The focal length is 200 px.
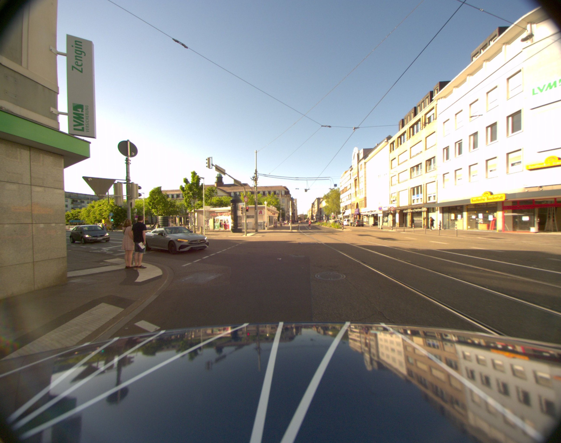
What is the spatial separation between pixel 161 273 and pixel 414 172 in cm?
3552

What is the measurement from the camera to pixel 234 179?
1850 centimetres

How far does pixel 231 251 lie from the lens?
10913 millimetres

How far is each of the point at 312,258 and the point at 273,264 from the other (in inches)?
71.8

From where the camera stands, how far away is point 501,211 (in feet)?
55.4

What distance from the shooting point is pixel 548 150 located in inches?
548

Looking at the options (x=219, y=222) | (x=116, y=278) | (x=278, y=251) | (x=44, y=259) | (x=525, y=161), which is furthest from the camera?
(x=219, y=222)

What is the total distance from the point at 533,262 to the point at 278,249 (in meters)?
10.0

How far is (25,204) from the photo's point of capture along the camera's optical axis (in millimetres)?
4334

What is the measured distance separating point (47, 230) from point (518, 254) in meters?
16.2

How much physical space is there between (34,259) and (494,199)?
83.1ft

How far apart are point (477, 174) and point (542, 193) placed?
7.05 m

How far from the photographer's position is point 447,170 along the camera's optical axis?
22.9 metres

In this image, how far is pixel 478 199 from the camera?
1710 cm

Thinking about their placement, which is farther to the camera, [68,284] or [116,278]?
[116,278]

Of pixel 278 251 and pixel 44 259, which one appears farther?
pixel 278 251

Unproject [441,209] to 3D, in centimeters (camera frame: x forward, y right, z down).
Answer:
(2406, 1950, -169)

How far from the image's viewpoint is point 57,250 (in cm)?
491

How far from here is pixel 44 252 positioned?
4.65m

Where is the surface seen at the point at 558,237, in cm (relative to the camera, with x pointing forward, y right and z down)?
(1337, 1881, 95)

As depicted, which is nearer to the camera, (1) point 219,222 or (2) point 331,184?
(2) point 331,184

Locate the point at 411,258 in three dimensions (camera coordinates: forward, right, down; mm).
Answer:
(7932, 5217, 1384)

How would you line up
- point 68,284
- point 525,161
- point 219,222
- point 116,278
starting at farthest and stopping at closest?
1. point 219,222
2. point 525,161
3. point 116,278
4. point 68,284
